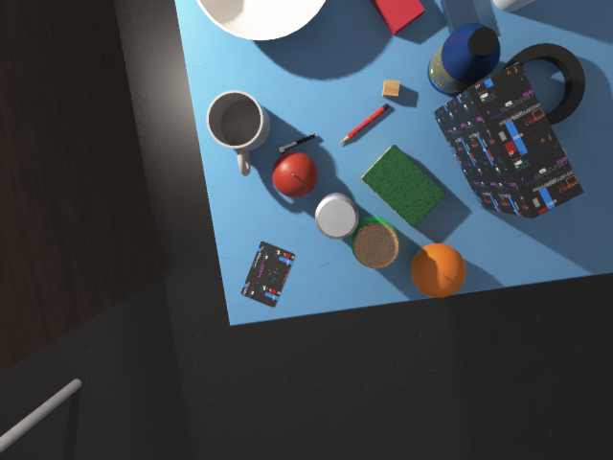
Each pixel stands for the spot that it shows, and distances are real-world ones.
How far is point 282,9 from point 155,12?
0.877 meters

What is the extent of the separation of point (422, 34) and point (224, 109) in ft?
0.971

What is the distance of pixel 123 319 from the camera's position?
5.270ft

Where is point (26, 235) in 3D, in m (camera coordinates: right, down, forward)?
(-0.467, 0.009, 0.934)

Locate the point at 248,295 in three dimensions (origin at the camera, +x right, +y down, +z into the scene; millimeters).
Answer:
(-85, 97, 824)

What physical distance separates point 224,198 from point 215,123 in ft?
0.364

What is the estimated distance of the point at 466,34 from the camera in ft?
2.087

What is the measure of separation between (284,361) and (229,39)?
1030mm

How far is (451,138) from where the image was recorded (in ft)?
2.473

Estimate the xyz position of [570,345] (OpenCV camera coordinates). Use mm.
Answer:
(730, 319, 1548)

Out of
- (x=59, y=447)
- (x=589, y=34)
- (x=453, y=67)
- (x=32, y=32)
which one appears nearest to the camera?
(x=453, y=67)

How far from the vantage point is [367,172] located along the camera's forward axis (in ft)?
2.534

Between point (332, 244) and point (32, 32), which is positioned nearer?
point (332, 244)

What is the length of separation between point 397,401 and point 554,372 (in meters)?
0.442

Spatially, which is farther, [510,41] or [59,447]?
[59,447]

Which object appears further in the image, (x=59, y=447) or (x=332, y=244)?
(x=59, y=447)

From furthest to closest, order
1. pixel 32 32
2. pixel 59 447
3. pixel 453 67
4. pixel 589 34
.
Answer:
pixel 59 447
pixel 32 32
pixel 589 34
pixel 453 67

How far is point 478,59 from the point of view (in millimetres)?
632

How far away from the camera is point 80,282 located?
1.098 metres

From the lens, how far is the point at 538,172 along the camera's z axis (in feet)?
1.913

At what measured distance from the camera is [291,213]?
0.810 m

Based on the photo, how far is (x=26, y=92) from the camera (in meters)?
1.001

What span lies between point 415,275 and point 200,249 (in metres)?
0.930
